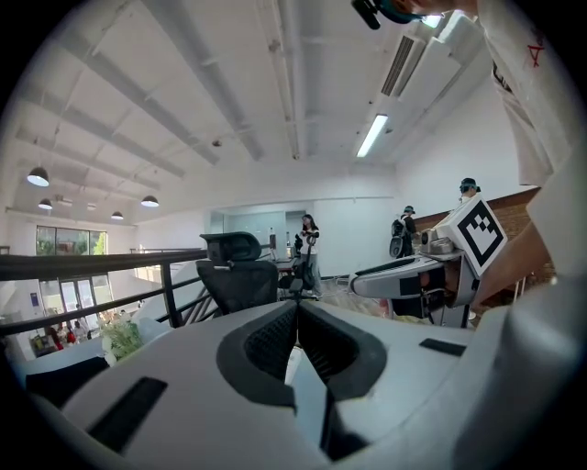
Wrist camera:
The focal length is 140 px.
[request] Of the surface at (328, 139) and the surface at (310, 160), which sits deeper in the scene?
[reply] the surface at (310, 160)
[request] In this picture, how far from the camera is the surface at (195, 247)? A rough figure will do. Write numbers in words.
[reply] thirteen feet
[request] Compute the norm of the vector from the surface at (199, 139) to the surface at (171, 193). A rough figure will do. Write numbers in words.
[reply] nine feet
[request] Estimate how far the surface at (195, 247) lies from the surface at (328, 139) in the physical scene. A rough figure will do. Write numbers in words.
[reply] sixteen feet
[request] Estimate how far from the lens the surface at (388, 129) is. A rough figure will do. Write numbers in words.
[reply] six feet
[request] please estimate depth for the surface at (171, 193)
A rough figure will do. Write numbers in words.
[reply] thirteen feet
[request] how far away is the surface at (199, 139) from the camera in this shot
A rough figure will do. Write numbers in words.
[reply] nine feet
[request] How far does the surface at (315, 132) lie from the point of view of this shot? A rough figure will do. Write numbers in words.
[reply] nine feet
